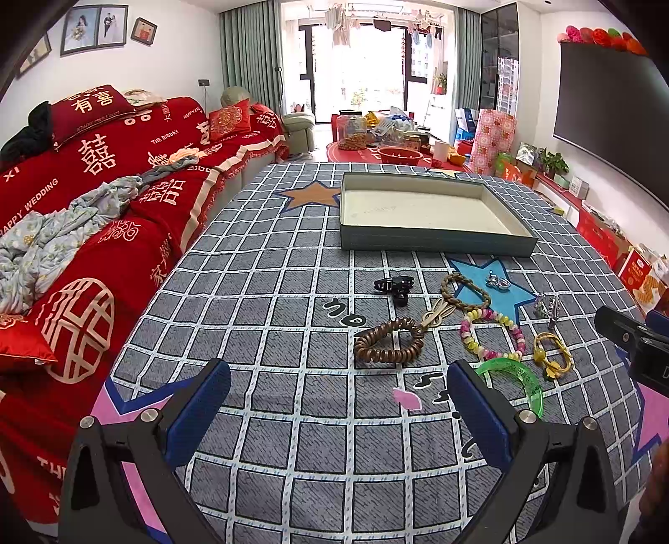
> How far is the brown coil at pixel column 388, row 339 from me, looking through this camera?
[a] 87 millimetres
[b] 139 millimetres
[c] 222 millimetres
[c]
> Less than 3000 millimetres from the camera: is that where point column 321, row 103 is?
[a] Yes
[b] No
[b]
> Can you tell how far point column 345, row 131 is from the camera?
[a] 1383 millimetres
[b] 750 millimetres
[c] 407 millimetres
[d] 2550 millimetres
[a]
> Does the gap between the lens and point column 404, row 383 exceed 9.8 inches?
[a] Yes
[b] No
[b]
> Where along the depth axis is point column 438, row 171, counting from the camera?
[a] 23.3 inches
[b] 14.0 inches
[a]
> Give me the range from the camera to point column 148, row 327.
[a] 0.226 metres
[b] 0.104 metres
[a]
